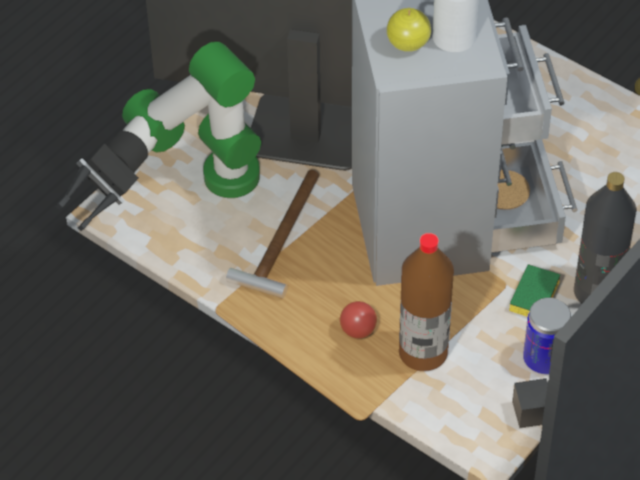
From where this photo was taken, how far away is the hammer near (276,245)? Use feet. Reply in plain English.
11.8 ft, roughly.
Which lies at the greater depth: pixel (183,63) or pixel (53,192)? Reply in plain English.
It's pixel (53,192).
What is the distance between the camera and the block near (529,402)? Use feet. Reply in plain English.
Close to 11.0 ft.
What's the distance to the bottle near (604,234) from the camera position? Use feet. Reply in plain English.
The bottle near (604,234) sits about 11.1 ft away.
Pixel (298,407) — depth? Use feet. Reply in plain English.
About 14.4 ft.
What depth would a depth sensor at the camera report for pixel (555,223)? Use feet. Reply in plain English.
Roughly 11.7 ft from the viewpoint.
Where along the depth axis is pixel (291,362), counting from the camera? Use feet. Reply in plain English.
Around 11.4 ft.
Please tell me the depth of pixel (286,285) as seen from the camera. Use feet. Reply in plain English.
Maybe 11.6 ft.
